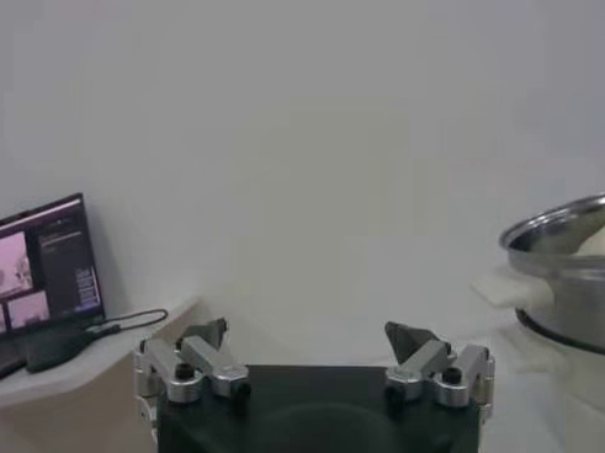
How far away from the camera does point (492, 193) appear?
0.694m

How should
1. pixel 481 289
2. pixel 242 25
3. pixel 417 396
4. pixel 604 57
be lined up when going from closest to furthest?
1. pixel 417 396
2. pixel 481 289
3. pixel 604 57
4. pixel 242 25

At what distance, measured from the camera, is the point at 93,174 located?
0.820m

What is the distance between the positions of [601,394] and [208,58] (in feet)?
2.489

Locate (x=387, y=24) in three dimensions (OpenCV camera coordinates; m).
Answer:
(0.147, -0.351, 0.712)

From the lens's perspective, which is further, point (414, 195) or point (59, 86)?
point (59, 86)

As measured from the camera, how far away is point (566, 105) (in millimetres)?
668

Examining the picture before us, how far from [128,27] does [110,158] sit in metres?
0.261

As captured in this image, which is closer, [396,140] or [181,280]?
[396,140]

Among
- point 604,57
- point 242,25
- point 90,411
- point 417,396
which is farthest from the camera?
point 90,411

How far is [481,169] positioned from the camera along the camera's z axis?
27.37 inches

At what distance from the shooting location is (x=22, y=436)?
2.791 ft

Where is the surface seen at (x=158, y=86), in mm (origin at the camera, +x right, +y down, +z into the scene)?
(-284, -274, 790)

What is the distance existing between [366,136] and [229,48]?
307mm

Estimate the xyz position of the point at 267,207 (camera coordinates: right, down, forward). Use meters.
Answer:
(-0.065, -0.035, 0.758)

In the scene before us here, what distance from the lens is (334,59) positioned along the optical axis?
0.730 m

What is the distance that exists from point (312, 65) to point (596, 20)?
0.454m

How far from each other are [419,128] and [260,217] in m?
0.323

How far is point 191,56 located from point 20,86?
1.297 feet

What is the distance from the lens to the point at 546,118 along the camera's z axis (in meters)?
0.675

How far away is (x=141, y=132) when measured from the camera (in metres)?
0.799

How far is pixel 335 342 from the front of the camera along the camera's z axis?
2.438 feet

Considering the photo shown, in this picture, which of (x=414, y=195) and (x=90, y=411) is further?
(x=90, y=411)
